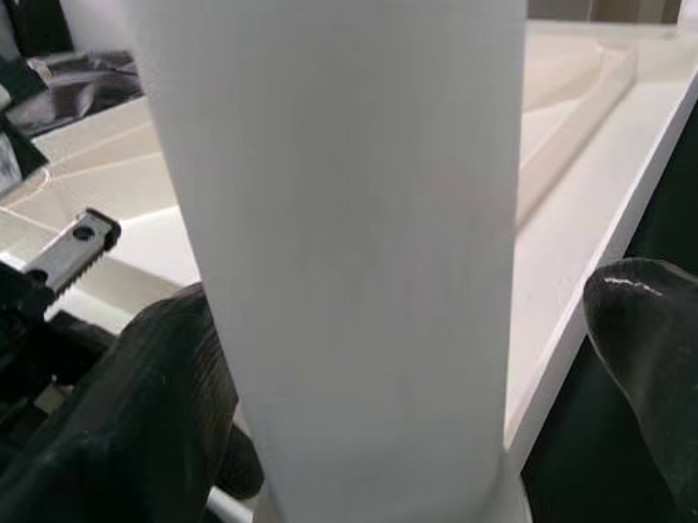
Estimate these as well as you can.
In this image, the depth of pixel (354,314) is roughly 6 centimeters.
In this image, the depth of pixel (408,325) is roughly 6 centimeters.
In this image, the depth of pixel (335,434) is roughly 7 centimeters.
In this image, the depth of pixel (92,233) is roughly 17 centimeters.
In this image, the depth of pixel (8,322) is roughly 14 centimeters.
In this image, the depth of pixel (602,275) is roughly 9 centimeters.
